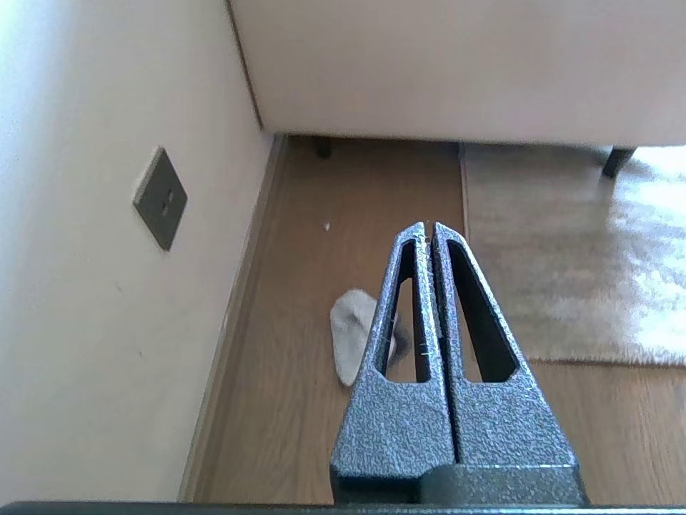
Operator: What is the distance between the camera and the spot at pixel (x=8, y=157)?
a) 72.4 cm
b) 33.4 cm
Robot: b
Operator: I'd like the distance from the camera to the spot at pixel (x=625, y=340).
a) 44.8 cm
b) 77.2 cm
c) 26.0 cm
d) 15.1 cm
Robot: b
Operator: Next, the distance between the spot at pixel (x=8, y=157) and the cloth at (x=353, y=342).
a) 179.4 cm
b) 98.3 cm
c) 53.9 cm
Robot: c
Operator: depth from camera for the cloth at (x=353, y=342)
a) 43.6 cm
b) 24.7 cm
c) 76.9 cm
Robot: c
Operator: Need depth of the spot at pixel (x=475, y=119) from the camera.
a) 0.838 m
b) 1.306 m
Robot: a
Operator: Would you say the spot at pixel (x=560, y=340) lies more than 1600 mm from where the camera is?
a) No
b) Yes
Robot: a
